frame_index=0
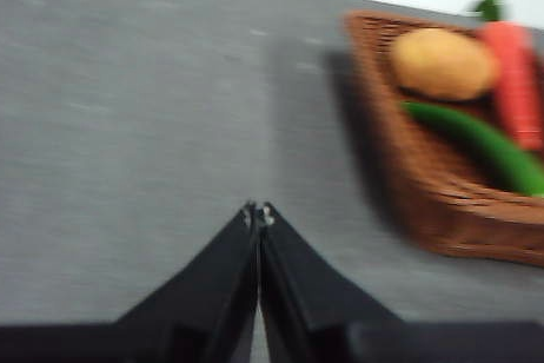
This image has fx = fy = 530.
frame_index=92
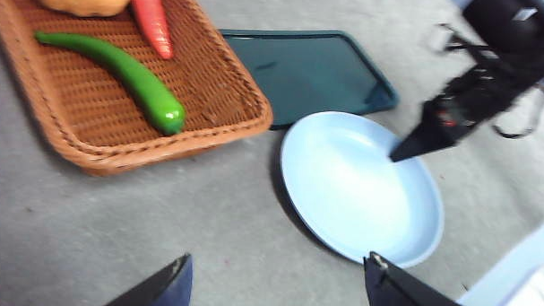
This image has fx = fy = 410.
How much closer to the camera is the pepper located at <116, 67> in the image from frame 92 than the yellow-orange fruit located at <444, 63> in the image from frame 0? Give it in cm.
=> 7.9 cm.
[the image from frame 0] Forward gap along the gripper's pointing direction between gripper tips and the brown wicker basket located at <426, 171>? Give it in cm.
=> 14.5 cm.
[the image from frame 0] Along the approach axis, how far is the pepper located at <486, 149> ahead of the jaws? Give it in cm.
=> 23.7 cm.
